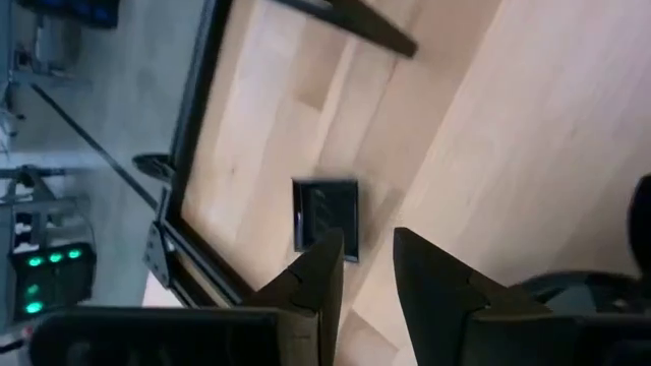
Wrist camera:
* **measured fingertip distance to the small square plate at (326, 212):** 0.163 m
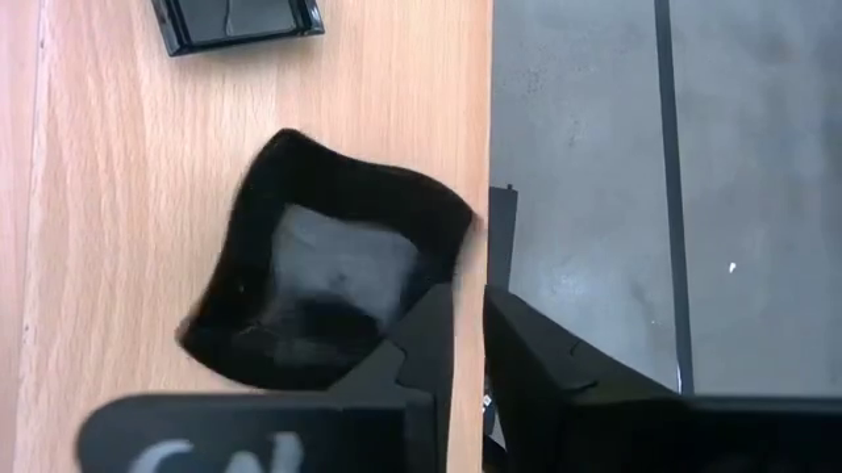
* **measured fingertip distance to the wavy-edged mini plate at (329, 284):** 0.116 m
